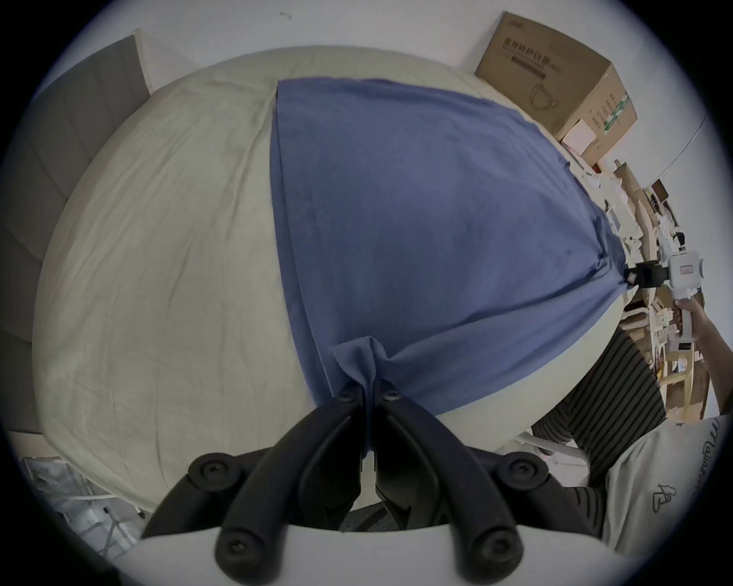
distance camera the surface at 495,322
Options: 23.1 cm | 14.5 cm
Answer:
14.5 cm
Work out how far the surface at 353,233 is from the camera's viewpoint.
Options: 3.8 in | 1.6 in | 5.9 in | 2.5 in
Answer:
5.9 in
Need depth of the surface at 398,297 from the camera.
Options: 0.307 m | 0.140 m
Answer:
0.140 m
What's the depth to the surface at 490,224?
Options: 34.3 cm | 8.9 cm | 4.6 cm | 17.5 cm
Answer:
17.5 cm
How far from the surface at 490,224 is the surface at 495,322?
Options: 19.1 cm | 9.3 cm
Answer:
9.3 cm
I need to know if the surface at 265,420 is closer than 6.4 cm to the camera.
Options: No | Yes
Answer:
No
